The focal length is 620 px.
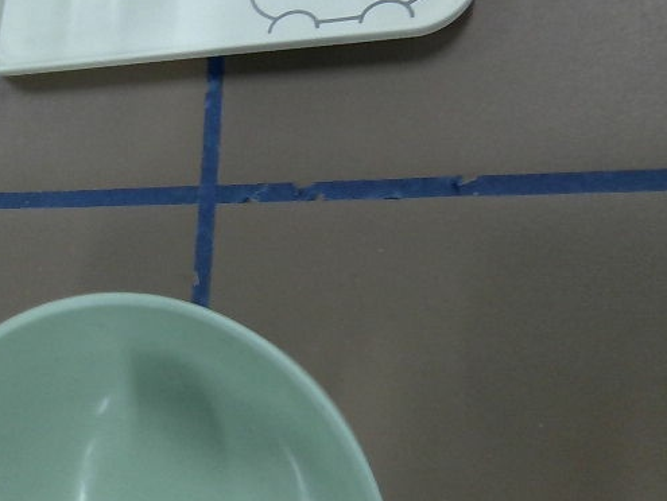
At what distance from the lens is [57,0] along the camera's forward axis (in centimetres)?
37.5

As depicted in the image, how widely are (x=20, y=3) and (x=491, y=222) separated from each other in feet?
1.039

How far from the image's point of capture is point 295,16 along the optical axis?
1.075 ft

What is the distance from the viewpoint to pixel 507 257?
281 mm

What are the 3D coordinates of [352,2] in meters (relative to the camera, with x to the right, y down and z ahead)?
(0.010, -0.129, 0.320)

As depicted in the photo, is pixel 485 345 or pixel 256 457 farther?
pixel 485 345

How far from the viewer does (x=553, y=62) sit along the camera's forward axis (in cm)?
29.0

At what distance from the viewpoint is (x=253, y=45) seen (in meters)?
0.321

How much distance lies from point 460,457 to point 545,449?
0.117 feet

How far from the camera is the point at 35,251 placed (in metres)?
0.351

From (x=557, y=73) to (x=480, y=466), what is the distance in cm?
18.1

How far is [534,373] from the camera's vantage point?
0.271 metres

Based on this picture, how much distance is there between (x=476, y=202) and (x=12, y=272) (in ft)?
0.846

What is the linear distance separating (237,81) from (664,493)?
27.6 cm

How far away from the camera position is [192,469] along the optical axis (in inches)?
7.36

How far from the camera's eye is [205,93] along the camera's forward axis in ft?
1.110

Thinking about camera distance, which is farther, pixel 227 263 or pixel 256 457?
pixel 227 263

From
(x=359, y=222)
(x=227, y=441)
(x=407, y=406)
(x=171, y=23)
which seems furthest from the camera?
(x=171, y=23)

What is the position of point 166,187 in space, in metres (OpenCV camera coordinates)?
(-0.090, -0.034, 0.335)

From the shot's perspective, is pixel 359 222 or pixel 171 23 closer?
pixel 359 222

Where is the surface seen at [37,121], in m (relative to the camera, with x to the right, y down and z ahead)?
(-0.175, -0.076, 0.366)

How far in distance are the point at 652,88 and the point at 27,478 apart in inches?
11.24

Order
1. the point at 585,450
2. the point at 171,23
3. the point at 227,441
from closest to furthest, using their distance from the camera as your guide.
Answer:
the point at 227,441, the point at 585,450, the point at 171,23
